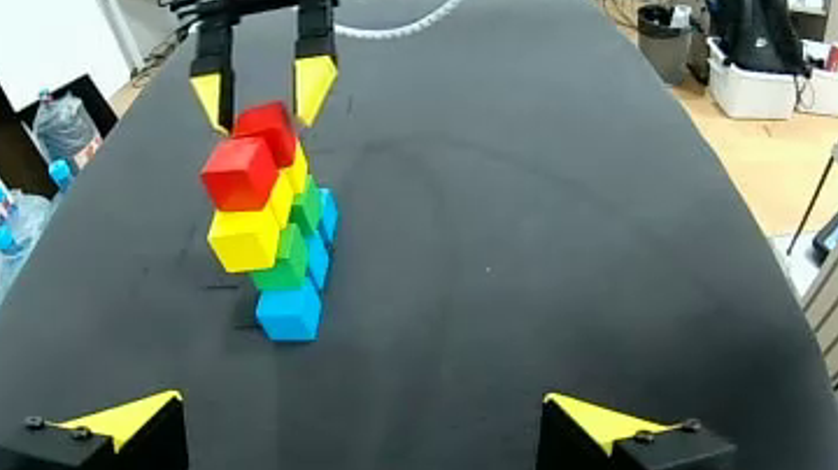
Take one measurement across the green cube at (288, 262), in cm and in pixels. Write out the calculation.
Real size: about 3.7 cm
Endpoints: (270, 290), (304, 240)
Apparent size = sqrt((304 - 270)^2 + (290 - 240)^2) = 60 px
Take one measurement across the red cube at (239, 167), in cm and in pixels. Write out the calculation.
Real size: about 4.0 cm
Endpoints: (239, 138), (239, 210)
Apparent size = 210 - 138 = 72 px
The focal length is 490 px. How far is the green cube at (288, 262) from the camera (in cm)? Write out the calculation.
Distance = focal length * real size / apparent size = 490 * 3.7 / 60 = 30.2 cm
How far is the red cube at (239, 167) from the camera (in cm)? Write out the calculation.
Distance = focal length * real size / apparent size = 490 * 4.0 / 72 = 27.2 cm
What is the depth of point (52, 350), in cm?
34.4
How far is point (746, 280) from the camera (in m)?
0.258
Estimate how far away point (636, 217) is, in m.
0.321
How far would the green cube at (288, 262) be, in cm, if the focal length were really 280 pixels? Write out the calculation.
Distance = focal length * real size / apparent size = 280 * 3.7 / 60 = 17.3 cm
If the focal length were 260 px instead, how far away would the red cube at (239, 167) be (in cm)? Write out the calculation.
Distance = focal length * real size / apparent size = 260 * 4.0 / 72 = 14.4 cm
